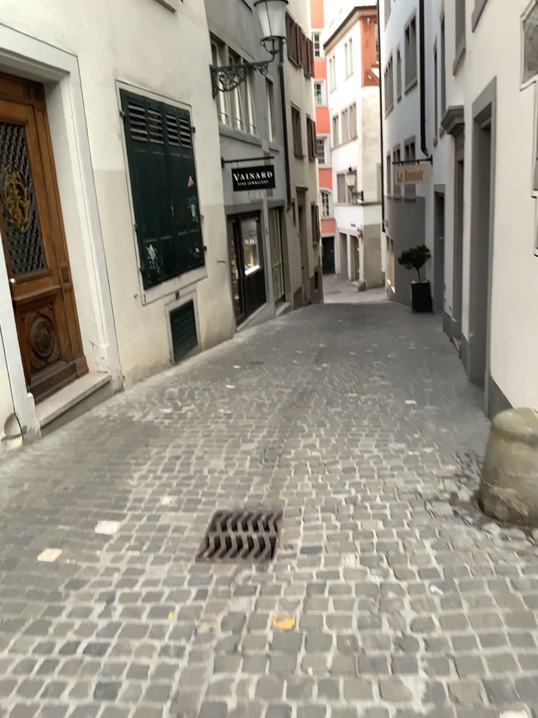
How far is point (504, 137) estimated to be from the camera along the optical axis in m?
3.52

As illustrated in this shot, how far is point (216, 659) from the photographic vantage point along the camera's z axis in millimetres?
2137

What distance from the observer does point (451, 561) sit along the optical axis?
8.43 ft

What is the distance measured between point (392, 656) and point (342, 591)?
1.35 ft

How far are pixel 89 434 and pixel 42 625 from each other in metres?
2.32

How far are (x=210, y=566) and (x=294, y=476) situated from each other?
100 centimetres

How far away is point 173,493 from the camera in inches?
139

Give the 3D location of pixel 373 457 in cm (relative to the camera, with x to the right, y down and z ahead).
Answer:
(65, 63, 381)

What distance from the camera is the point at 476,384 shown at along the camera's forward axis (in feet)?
16.1

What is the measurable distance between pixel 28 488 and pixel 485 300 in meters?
3.26

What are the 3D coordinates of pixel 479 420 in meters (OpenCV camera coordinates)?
(1.51, 0.46, 4.35)

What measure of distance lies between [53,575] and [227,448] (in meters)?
1.64

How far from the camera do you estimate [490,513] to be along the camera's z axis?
2.85 meters

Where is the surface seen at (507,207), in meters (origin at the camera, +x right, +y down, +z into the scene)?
(1.44, -0.91, 3.67)

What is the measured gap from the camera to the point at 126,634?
231cm

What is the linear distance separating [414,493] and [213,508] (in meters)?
1.10

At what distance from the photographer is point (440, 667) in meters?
1.99

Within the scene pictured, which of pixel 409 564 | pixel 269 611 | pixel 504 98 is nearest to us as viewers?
pixel 269 611

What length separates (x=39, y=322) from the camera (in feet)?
16.3

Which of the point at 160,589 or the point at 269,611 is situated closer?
the point at 269,611

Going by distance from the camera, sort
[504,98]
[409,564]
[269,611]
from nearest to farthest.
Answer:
[269,611], [409,564], [504,98]
